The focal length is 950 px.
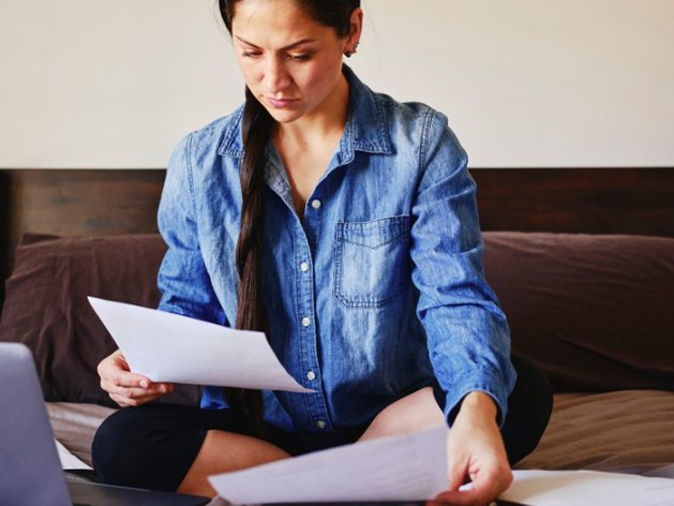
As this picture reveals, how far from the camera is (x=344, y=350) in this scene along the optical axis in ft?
4.07

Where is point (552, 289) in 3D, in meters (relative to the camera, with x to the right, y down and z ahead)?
(0.47, 0.08, 2.09)

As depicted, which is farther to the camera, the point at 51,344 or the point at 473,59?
the point at 473,59

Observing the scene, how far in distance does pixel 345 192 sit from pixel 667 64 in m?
1.53

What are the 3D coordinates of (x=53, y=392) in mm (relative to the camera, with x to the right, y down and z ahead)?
(-571, 281, 1900)

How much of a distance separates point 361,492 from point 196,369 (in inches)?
12.2

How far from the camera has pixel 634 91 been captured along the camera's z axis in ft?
8.13

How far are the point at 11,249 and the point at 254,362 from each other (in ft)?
5.39

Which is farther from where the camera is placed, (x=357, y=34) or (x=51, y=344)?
(x=51, y=344)

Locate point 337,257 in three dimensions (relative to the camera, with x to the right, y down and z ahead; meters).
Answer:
(0.00, 0.01, 1.25)

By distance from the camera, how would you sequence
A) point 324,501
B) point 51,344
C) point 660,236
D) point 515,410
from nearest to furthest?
point 324,501
point 515,410
point 51,344
point 660,236

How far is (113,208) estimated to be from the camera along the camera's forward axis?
2412 millimetres

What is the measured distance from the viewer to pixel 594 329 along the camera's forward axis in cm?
206

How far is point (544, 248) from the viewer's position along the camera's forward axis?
2.16 meters

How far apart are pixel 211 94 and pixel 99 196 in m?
0.39

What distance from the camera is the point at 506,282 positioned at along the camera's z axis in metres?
2.09

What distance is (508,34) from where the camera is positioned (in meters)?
2.48

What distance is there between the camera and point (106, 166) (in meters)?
2.48

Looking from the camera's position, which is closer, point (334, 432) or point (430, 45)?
point (334, 432)

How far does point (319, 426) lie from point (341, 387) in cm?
7

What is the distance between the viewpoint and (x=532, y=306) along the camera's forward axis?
2070mm

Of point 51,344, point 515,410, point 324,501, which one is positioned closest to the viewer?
point 324,501

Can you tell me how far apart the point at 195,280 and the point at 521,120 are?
139 cm
